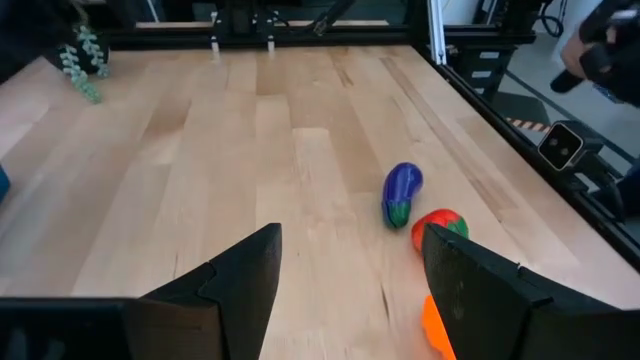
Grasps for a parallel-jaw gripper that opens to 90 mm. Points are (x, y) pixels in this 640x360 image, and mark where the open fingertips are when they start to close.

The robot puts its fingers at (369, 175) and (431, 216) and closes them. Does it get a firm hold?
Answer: Yes

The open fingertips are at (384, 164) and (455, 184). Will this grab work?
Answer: No

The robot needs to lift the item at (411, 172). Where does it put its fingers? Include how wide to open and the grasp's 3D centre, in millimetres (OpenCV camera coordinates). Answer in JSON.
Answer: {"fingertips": [[370, 191], [423, 209]], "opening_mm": 54, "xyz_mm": [73, 17, 323]}

